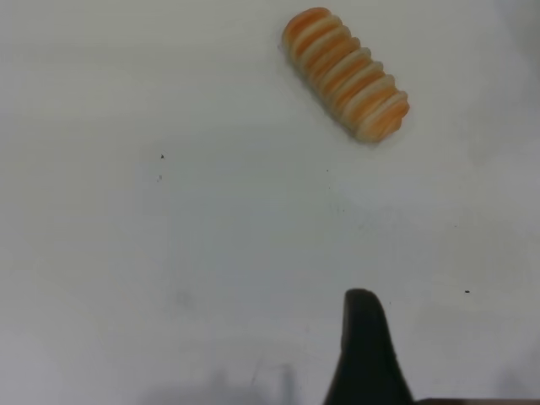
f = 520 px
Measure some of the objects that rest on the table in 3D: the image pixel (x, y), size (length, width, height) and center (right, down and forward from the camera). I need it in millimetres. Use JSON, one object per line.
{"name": "orange striped bread roll", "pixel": [356, 89], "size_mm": [142, 57, 39], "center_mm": [68, -117, 491]}

